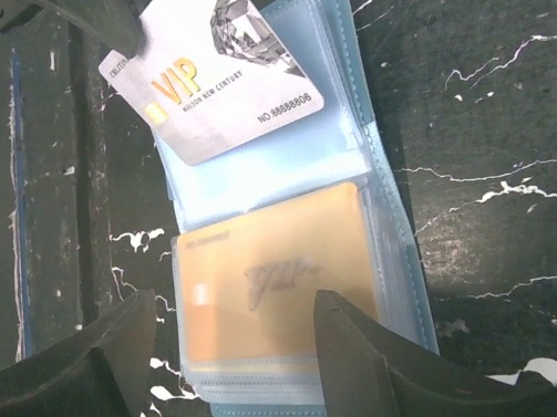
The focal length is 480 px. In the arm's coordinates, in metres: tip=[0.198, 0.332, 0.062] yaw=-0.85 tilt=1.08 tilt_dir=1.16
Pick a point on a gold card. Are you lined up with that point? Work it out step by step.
Gold card: at (257, 261)
Spot straight below the gripper: (281, 294)
Offset right in the picture: about -0.011 m
Offset up in the picture: about 0.012 m
Picture right, in the arm's axes = (cos(yaw), sin(yaw)) = (cos(-0.85), sin(-0.85)) = (0.660, -0.751)
Picture up, in the arm's axes = (-sin(yaw), cos(yaw)) = (0.751, 0.660)
Move = offset right * picture right + offset up * picture up = -0.011 * (0.660, -0.751) + 0.012 * (0.751, 0.660) = (0.002, 0.016) m
New position = tip + move = (0.198, 0.332) + (0.002, 0.016) = (0.200, 0.348) m
Length of the move = sqrt(0.002^2 + 0.016^2) = 0.016 m
Lined up (within 0.02 m)? 0.016 < 0.02, so yes
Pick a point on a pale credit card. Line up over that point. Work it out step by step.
Pale credit card: at (214, 83)
Spot straight below the gripper: (281, 294)
Offset right in the picture: about -0.007 m
Offset up in the picture: about 0.070 m
Picture right, in the arm's axes = (cos(yaw), sin(yaw)) = (cos(-0.85), sin(-0.85)) = (0.660, -0.751)
Picture up, in the arm's axes = (-sin(yaw), cos(yaw)) = (0.751, 0.660)
Move = offset right * picture right + offset up * picture up = -0.007 * (0.660, -0.751) + 0.070 * (0.751, 0.660) = (0.048, 0.051) m
New position = tip + move = (0.198, 0.332) + (0.048, 0.051) = (0.246, 0.383) m
Length of the move = sqrt(0.048^2 + 0.051^2) = 0.070 m
Lined up before moving (within 0.02 m)? 0.070 >= 0.02, so no
